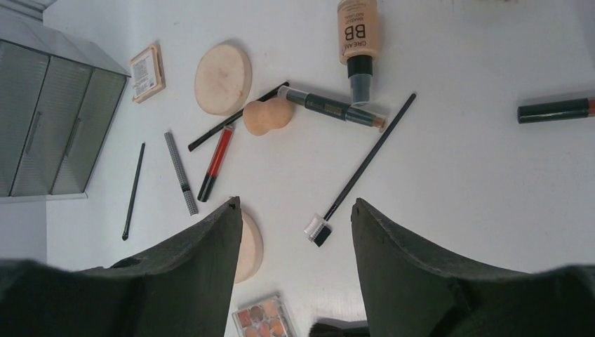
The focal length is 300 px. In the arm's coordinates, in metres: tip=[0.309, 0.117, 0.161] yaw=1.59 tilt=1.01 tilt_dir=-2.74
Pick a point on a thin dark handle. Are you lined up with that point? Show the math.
Thin dark handle: pixel (346, 191)
Where the gripper would land, going straight down: (384, 187)
Error right in the picture ≈ -0.037 m
Error up in the picture ≈ -0.004 m
Picture right, in the arm's axes = (cos(yaw), sin(yaw)) = (cos(1.59), sin(1.59)) = (-0.019, 1.000)
Picture up, in the arm's axes = (-sin(yaw), cos(yaw)) = (-1.000, -0.019)
Move = error right × picture right + error up × picture up = -0.037 × (-0.019, 1.000) + (-0.004) × (-1.000, -0.019) = (0.005, -0.037) m
Target = tip + move = (0.309, 0.117) + (0.005, -0.037) = (0.314, 0.080) m
Length of the move = √(0.005² + (-0.037)²) = 0.037 m
Lined up (within 0.02 m)? 0.037 ≥ 0.02, so no
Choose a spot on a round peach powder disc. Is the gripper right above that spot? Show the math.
Round peach powder disc: pixel (224, 71)
Where the gripper would land, going straight down: (384, 187)
Error right in the picture ≈ -0.194 m
Error up in the picture ≈ 0.140 m
Picture right, in the arm's axes = (cos(yaw), sin(yaw)) = (cos(1.59), sin(1.59)) = (-0.019, 1.000)
Picture up, in the arm's axes = (-sin(yaw), cos(yaw)) = (-1.000, -0.019)
Move = error right × picture right + error up × picture up = -0.194 × (-0.019, 1.000) + 0.140 × (-1.000, -0.019) = (-0.136, -0.197) m
Target = tip + move = (0.309, 0.117) + (-0.136, -0.197) = (0.173, -0.080) m
Length of the move = √((-0.136)² + (-0.197)²) = 0.239 m
Lined up (within 0.02 m)? 0.239 ≥ 0.02, so no
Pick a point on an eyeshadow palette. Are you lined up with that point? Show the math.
Eyeshadow palette: pixel (261, 319)
Where the gripper would land, going straight down: (384, 187)
Error right in the picture ≈ -0.140 m
Error up in the picture ≈ -0.155 m
Picture right, in the arm's axes = (cos(yaw), sin(yaw)) = (cos(1.59), sin(1.59)) = (-0.019, 1.000)
Picture up, in the arm's axes = (-sin(yaw), cos(yaw)) = (-1.000, -0.019)
Move = error right × picture right + error up × picture up = -0.140 × (-0.019, 1.000) + (-0.155) × (-1.000, -0.019) = (0.158, -0.137) m
Target = tip + move = (0.309, 0.117) + (0.158, -0.137) = (0.467, -0.020) m
Length of the move = √(0.158² + (-0.137)²) = 0.209 m
Lined up (within 0.02 m)? 0.209 ≥ 0.02, so no
